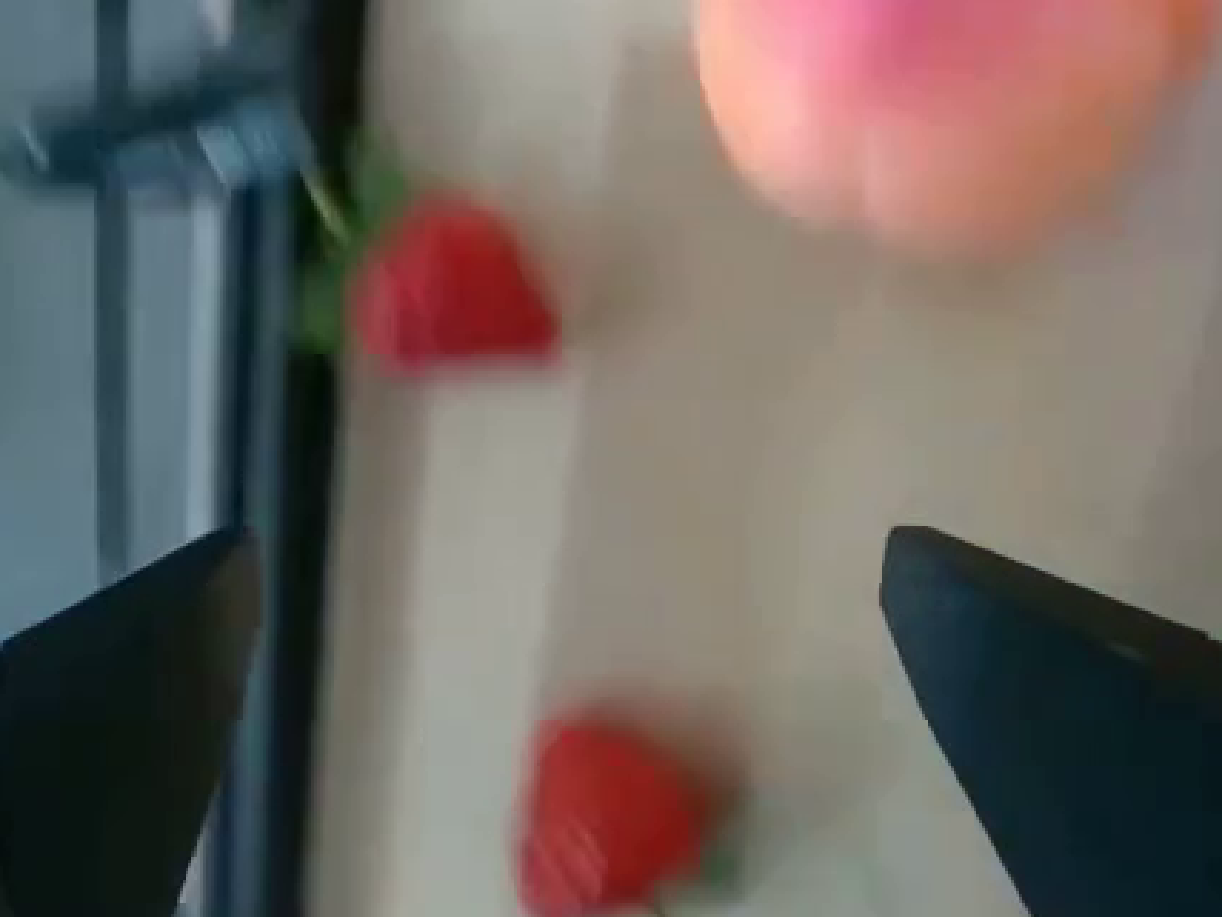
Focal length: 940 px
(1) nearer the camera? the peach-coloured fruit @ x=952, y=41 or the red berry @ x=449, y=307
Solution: It looks like the peach-coloured fruit is nearer.
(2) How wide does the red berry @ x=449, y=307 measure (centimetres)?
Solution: 3.1 centimetres wide.
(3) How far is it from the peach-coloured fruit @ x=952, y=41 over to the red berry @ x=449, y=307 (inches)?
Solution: About 3.3 inches.
